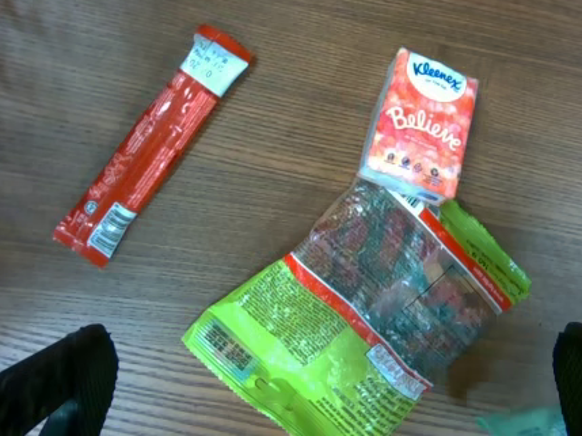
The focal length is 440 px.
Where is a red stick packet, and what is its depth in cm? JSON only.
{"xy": [90, 230], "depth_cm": 25.1}
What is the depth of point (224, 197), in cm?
26.6
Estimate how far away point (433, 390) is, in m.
0.30
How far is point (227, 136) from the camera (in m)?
0.26
